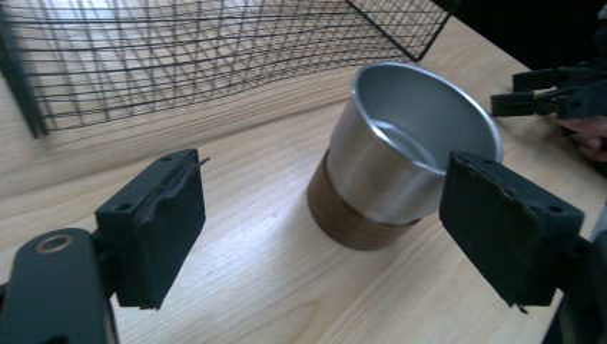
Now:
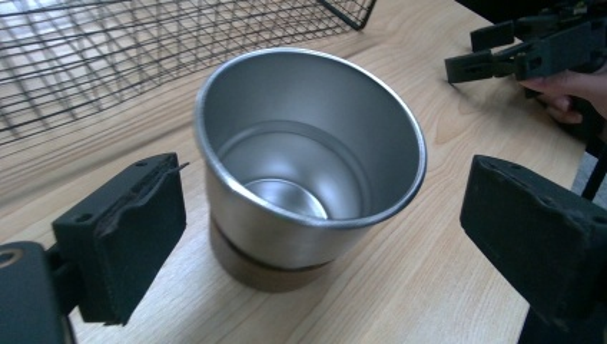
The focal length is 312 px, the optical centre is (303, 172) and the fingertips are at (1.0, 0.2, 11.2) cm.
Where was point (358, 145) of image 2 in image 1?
[436, 144]
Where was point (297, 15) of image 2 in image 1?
[366, 42]
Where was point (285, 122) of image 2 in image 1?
[382, 120]
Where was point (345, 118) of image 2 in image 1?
[431, 120]
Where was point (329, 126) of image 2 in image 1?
[415, 127]
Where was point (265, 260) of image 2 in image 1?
[363, 210]
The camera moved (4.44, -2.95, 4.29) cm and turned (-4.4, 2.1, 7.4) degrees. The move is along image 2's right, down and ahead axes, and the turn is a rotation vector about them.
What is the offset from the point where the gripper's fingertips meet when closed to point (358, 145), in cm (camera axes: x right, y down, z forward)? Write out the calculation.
Same point in image 1: (436, 144)
Lens distortion: small
Corrected for the turn = (436, 144) rotated by (4.4, -2.1, -7.4) degrees = (418, 104)
Parallax in x = 418 - 358 = 60 px
Pixels from centre = 418 - 303 = 115 px
Depth = (focal length × move right - pixels from centre × move ahead) / parallax = (312 × 4.44 - 115 × 4.29) / 60 = (1385.28 - 493.35) / 60 = 891.93 / 60 = 14.9 cm
Right of the camera = (x - centre x) × depth / focal length = (358 - 303) × 14.9 / 312 = 2.6 cm
Down from the camera = (y - centre y) × depth / focal length = (145 - 172) × 14.9 / 312 = -1.3 cm
From the fingertips = (right, down, depth) - fingertips = (2.6, -1.3, 14.9) - (1.0, 0.2, 11.2) = (1.6, -1.5, 3.7) cm
Between the fingers? no
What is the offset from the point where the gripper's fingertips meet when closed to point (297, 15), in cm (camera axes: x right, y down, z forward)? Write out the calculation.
Same point in image 1: (366, 42)
Lens distortion: small
Corrected for the turn = (366, 42) rotated by (4.4, -2.1, -7.4) degrees = (337, 7)
Parallax in x = 337 - 297 = 40 px
Pixels from centre = 337 - 303 = 34 px
Depth = (focal length × move right - pixels from centre × move ahead) / parallax = (312 × 4.44 - 34 × 4.29) / 40 = (1385.28 - 145.86) / 40 = 1239.42 / 40 = 31.0 cm
Right of the camera = (x - centre x) × depth / focal length = (297 - 303) × 31.0 / 312 = -0.6 cm
Down from the camera = (y - centre y) × depth / focal length = (15 - 172) × 31.0 / 312 = -15.6 cm
From the fingertips = (right, down, depth) - fingertips = (-0.6, -15.6, 31.0) - (1.0, 0.2, 11.2) = (-1.6, -15.8, 19.8) cm
Between the fingers? no
